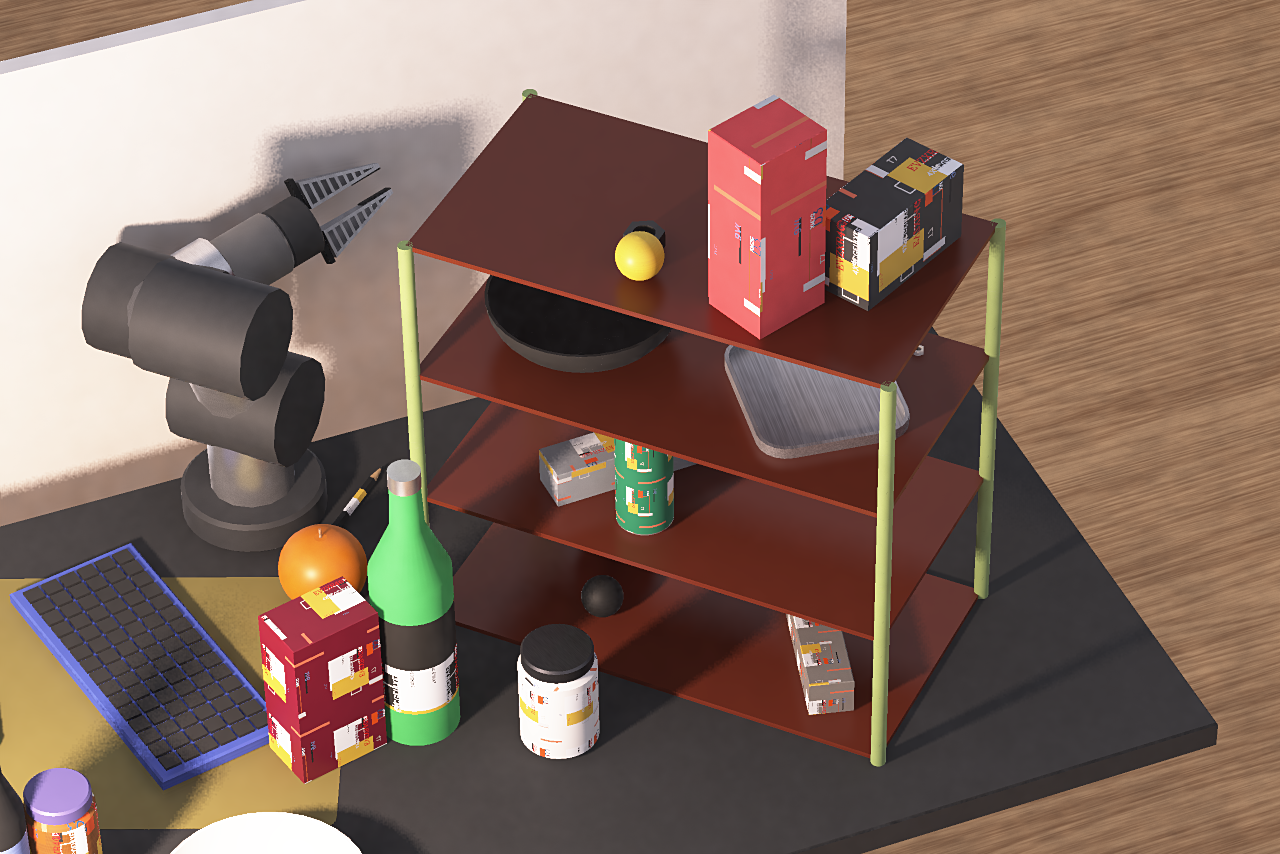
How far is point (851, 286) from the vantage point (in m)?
4.02

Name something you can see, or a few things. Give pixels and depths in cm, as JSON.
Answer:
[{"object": "jar", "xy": [558, 691], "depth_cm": 418.4}]

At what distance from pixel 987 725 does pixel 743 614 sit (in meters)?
0.27

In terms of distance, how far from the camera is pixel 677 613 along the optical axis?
4384mm

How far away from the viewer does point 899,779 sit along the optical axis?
4221 millimetres

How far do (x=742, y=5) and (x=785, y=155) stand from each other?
81.3cm

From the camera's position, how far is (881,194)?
4.02 m

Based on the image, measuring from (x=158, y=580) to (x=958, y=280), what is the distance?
2.822 ft

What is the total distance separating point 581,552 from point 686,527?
8.65 inches

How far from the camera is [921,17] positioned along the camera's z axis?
6178 mm

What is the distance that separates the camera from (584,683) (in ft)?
13.75

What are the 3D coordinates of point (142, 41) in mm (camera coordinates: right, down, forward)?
(-471, -365, 4422)

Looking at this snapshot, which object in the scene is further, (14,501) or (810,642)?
(14,501)

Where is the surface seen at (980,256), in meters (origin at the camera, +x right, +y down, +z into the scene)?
(0.423, -0.212, 5.794)

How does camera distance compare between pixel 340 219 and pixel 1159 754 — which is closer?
pixel 1159 754

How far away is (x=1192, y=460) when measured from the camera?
5498mm

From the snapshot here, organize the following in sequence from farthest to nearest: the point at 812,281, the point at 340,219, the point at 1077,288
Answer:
the point at 1077,288, the point at 340,219, the point at 812,281

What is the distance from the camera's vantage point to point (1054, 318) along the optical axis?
5.70 meters
